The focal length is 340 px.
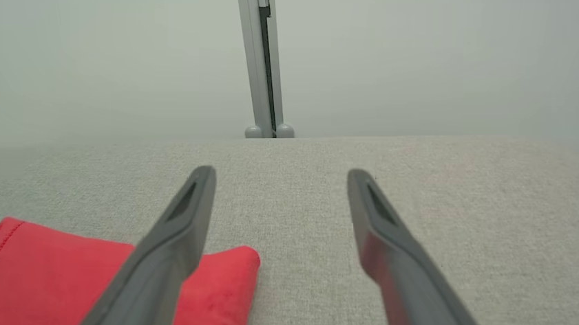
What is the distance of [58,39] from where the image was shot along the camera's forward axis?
682 millimetres

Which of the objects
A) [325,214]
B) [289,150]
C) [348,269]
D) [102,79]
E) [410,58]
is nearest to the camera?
[348,269]

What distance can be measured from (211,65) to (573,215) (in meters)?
0.614

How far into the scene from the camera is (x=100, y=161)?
0.421 m

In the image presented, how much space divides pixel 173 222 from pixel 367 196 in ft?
0.171

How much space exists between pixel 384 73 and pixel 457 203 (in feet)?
1.354

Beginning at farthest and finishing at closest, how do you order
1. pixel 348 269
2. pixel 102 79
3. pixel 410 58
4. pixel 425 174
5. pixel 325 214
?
1. pixel 102 79
2. pixel 410 58
3. pixel 425 174
4. pixel 325 214
5. pixel 348 269

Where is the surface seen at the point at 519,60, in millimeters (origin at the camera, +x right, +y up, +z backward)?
(421, 187, -612)

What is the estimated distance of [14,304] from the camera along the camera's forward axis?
7.67 inches

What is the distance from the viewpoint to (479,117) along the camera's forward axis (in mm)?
681

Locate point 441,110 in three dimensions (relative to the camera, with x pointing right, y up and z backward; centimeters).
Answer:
(30.7, 10.5, -68.3)

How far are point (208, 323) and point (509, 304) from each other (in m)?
0.192

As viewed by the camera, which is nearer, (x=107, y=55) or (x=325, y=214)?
(x=325, y=214)

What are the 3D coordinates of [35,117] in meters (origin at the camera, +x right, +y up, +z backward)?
(-0.617, 0.109, -0.795)

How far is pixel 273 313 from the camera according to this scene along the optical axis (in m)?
0.222

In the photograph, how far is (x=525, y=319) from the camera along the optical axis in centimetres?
21.0

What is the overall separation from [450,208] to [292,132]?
48.3 cm

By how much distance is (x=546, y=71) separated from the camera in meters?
0.616

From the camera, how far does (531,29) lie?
582 millimetres

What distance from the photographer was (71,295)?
19.3 cm

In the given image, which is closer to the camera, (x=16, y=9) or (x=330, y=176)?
(x=330, y=176)

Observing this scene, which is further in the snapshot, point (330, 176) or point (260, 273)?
point (330, 176)

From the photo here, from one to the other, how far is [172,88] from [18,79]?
1.212ft
